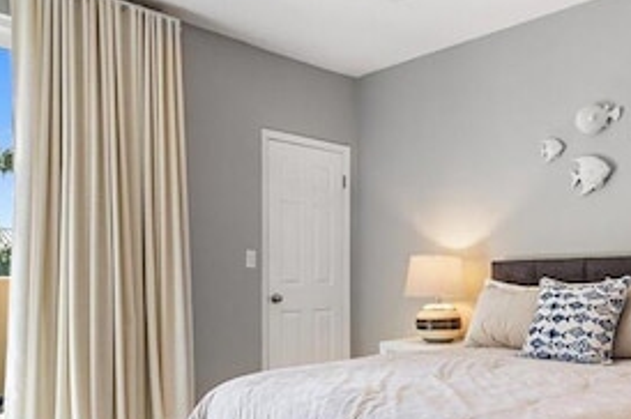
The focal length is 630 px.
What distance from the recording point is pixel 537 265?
3.68 meters

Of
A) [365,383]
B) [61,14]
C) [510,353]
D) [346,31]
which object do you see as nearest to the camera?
[365,383]

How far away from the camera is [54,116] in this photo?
11.4 ft

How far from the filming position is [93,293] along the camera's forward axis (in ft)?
11.2

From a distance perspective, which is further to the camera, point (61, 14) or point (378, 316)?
point (378, 316)

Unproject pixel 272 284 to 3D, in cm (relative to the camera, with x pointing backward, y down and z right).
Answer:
(-447, 55, -28)

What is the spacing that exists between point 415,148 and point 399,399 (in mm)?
3045

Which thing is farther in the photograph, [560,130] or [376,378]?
[560,130]

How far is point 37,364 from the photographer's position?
10.7 feet

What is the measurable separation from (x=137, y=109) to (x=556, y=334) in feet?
8.40

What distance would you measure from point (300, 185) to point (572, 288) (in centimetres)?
230

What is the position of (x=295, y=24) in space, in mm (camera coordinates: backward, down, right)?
(-4164, -1099, -92)

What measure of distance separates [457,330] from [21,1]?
9.73ft

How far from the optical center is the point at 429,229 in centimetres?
452

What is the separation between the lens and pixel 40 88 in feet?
11.3

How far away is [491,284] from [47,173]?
2435 mm

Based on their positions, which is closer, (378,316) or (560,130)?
(560,130)

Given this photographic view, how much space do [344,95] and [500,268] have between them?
198cm

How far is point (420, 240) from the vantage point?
4571 millimetres

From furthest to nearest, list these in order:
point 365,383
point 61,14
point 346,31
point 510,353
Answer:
point 346,31
point 61,14
point 510,353
point 365,383

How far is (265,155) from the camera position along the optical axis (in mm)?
4538

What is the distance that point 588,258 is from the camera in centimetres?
344

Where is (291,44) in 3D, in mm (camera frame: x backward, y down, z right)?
(-4508, -1058, -132)
